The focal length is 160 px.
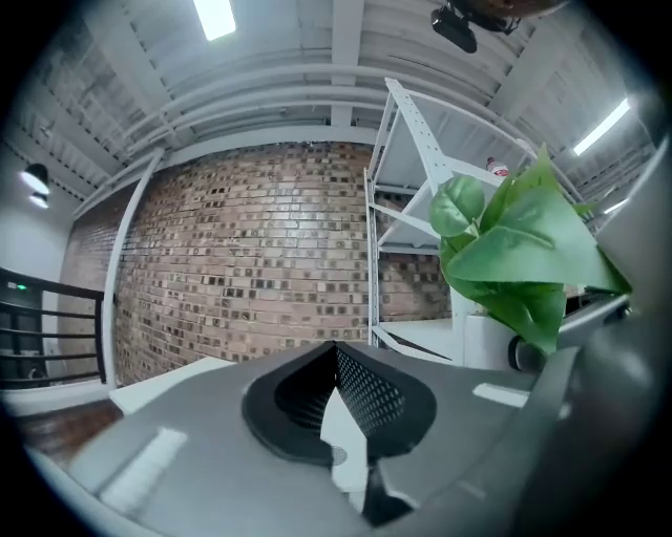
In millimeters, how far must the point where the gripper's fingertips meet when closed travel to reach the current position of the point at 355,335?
750

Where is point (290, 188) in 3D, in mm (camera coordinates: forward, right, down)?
(974, -310, -524)

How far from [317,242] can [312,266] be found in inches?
5.67

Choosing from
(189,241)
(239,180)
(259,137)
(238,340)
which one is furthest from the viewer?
(259,137)

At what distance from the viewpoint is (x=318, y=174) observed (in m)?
1.009

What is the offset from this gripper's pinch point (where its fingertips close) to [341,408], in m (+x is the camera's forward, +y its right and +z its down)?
(0.334, 0.010, 0.445)

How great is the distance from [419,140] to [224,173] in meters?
1.372

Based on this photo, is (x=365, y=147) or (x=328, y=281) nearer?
(x=328, y=281)

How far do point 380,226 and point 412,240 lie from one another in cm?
22.6

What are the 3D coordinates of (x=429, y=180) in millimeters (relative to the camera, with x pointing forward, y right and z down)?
(284, 197, -182)

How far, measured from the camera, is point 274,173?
3.283 feet

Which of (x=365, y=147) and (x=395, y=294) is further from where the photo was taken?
(x=365, y=147)

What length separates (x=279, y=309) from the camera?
80.0 cm

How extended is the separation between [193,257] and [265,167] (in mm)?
818

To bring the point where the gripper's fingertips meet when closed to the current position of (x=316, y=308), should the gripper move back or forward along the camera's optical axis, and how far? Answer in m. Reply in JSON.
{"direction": "forward", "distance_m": 0.701}

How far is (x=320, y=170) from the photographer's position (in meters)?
1.018

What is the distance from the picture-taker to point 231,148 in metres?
1.063

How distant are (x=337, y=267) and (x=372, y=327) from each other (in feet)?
1.183

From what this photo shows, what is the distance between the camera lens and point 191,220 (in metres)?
0.898

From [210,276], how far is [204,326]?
309 mm

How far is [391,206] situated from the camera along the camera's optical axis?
3.199 feet

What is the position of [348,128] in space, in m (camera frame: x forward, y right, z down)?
(1.135, 0.100, -1.219)

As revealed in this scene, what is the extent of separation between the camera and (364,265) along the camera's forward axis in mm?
874

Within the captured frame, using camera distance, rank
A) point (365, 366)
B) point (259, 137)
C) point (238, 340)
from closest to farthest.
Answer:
point (365, 366) → point (238, 340) → point (259, 137)

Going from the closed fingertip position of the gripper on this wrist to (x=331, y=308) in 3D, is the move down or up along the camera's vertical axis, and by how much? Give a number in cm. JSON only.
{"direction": "down", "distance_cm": 17.0}

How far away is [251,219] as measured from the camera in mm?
913

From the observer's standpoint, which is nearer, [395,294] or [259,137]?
[395,294]
